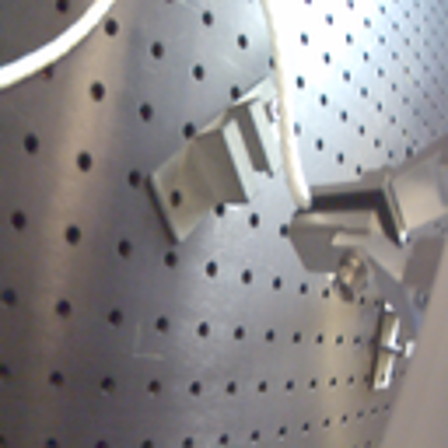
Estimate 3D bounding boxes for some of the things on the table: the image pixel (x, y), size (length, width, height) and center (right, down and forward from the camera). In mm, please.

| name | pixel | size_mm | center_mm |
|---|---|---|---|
| gray metal bracket | [222, 162] | [87, 29, 28] | [6, -29, 181] |

